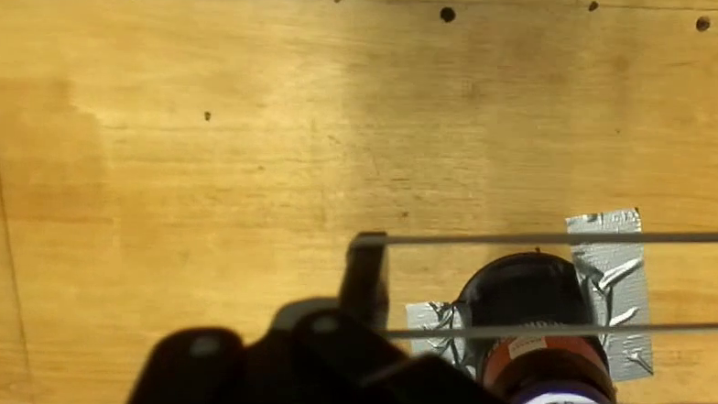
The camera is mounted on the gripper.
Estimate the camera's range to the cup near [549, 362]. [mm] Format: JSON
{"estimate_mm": 340}
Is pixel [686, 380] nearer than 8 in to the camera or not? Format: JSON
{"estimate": false}
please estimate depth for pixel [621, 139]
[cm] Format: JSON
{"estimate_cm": 41.7}
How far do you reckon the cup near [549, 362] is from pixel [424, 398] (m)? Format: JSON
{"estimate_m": 0.272}
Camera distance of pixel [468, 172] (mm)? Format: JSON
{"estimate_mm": 437}
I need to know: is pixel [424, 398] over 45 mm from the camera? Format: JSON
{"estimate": true}
